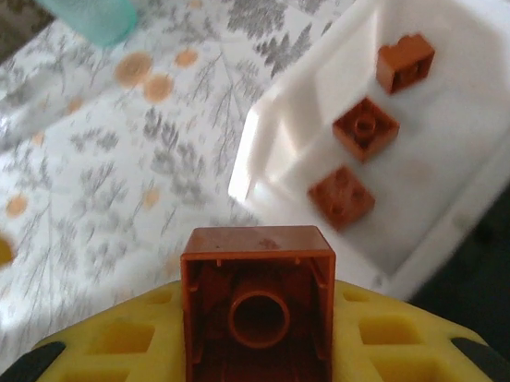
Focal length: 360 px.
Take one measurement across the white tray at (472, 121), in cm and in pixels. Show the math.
True size ≈ 12.0 cm
Edge pixels: (315, 44), (501, 189)
Size in the image = √((501 − 315)² + (189 − 44)²) = 236 px
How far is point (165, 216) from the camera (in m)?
0.279
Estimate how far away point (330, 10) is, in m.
0.316
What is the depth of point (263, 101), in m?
0.203
